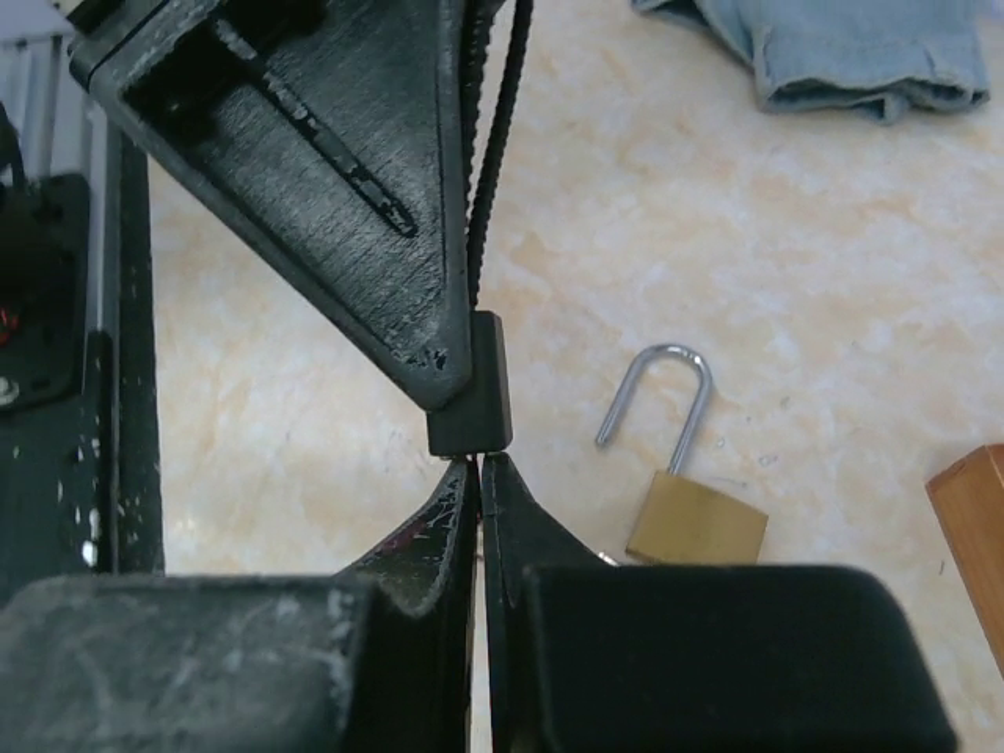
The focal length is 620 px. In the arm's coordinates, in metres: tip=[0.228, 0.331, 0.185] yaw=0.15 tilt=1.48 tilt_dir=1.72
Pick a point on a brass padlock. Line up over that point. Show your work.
Brass padlock: at (692, 524)
Where the gripper would land: (486, 464)
Gap right in the picture ≈ 0.094 m
Gap up in the picture ≈ 0.038 m, after correcting for the viewing angle (in raw pixels, the point is below the landing spot)
Picture right, in the arm's axes = (cos(yaw), sin(yaw)) = (cos(0.15), sin(0.15)) = (0.989, 0.149)
Picture up, in the arm's axes = (-sin(yaw), cos(yaw)) = (-0.149, 0.989)
Move = gap right × picture right + gap up × picture up = 0.094 × (0.989, 0.149) + 0.038 × (-0.149, 0.989) = (0.087, 0.052) m
Goal = tip + move = (0.228, 0.331) + (0.087, 0.052) = (0.315, 0.383) m
Distance to move = √(0.087² + 0.052²) = 0.101 m
Lined up to begin with (within 0.02 m)? 0.101 ≥ 0.02, so no
